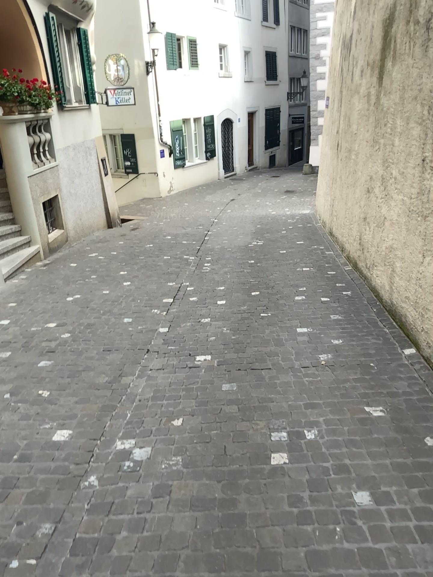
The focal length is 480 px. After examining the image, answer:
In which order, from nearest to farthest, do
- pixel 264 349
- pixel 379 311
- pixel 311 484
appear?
pixel 311 484 < pixel 264 349 < pixel 379 311

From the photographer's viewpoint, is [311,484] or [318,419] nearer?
[311,484]

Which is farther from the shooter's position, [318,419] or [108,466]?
[318,419]

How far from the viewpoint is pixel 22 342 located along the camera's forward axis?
4418 millimetres

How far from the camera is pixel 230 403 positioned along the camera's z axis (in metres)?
3.10

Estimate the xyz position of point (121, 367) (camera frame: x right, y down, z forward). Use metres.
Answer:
(-0.74, 0.67, 3.81)

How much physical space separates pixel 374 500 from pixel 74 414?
188 centimetres

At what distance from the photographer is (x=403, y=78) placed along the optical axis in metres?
4.05

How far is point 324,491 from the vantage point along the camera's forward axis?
2199 millimetres

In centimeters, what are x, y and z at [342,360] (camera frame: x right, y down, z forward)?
(96, 59, 364)

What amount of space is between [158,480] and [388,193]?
3.35 m

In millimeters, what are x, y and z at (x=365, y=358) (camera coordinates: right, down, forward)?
(1136, 578, 3654)

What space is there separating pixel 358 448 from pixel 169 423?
1.10m

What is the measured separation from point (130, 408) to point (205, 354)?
0.97m

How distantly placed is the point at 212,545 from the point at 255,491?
367 millimetres

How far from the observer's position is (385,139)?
4.47 metres

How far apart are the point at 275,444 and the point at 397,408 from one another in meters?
0.83

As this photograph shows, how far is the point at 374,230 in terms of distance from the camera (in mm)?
4879

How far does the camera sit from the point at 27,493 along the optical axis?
234 cm

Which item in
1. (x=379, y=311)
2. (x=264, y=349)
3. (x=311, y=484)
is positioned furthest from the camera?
(x=379, y=311)

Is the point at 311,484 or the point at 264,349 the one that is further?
the point at 264,349

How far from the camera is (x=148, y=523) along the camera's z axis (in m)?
2.10

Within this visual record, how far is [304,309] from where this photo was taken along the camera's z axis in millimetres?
4898
